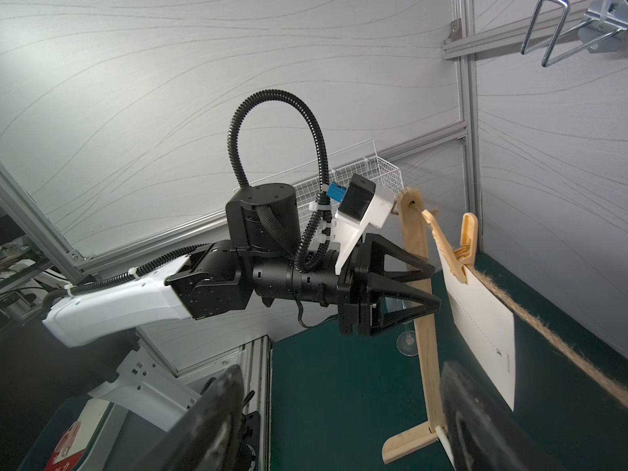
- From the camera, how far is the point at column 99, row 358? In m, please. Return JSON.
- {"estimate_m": 0.386}
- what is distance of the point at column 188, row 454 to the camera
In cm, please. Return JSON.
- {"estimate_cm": 6.6}
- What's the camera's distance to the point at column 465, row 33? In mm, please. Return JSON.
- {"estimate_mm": 556}
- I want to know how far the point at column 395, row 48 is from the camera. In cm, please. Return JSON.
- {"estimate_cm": 57.1}
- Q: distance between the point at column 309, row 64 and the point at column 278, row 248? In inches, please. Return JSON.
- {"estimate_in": 17.8}
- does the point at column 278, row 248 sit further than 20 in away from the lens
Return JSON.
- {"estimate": false}
